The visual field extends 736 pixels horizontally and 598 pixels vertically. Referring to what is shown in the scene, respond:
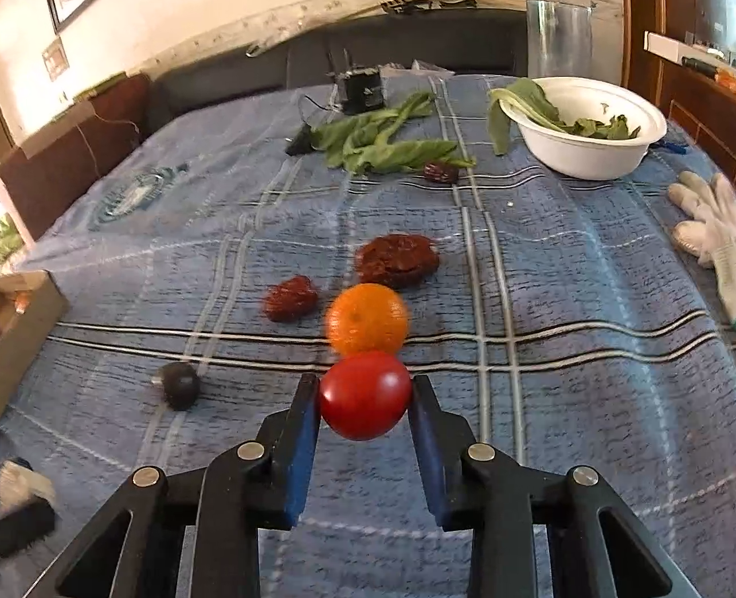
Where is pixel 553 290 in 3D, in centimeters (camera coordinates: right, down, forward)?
(9.6, -0.4, 16.5)

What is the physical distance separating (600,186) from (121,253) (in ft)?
1.312

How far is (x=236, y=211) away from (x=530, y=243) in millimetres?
222

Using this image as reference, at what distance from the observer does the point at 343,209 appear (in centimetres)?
23.7

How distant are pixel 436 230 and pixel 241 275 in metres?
0.125

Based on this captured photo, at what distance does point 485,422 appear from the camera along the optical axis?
13.0cm

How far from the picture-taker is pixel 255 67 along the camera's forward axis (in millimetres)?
1106

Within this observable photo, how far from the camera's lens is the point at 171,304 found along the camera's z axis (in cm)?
20.9

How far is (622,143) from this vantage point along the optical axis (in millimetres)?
179

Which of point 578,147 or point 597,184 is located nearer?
point 578,147

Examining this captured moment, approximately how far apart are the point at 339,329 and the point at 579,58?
1.300ft

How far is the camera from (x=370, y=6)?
3.381ft

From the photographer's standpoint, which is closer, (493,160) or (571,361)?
(571,361)

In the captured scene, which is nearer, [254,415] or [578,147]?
[254,415]

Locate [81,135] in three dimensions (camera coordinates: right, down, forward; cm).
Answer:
(-129.6, -73.8, 106.6)

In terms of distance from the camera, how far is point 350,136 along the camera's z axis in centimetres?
30.7

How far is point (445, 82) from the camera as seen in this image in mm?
444

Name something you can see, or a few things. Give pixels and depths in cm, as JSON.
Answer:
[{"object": "red tomato", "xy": [365, 395], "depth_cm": 10.6}]
